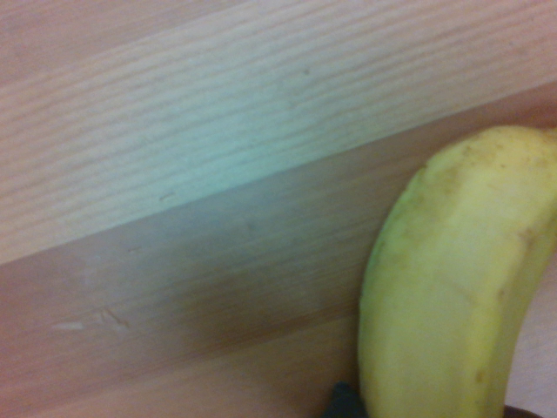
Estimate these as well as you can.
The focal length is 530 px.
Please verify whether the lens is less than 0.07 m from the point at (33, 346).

no

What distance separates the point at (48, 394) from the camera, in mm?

Its depth is about 128 mm.

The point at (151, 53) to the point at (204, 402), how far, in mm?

Roughly 83 mm in a straight line.

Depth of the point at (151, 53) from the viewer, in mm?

115 mm or so.

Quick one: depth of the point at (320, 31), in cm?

Close to 11.4 cm.

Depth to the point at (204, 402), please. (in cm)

12.9 cm from the camera.

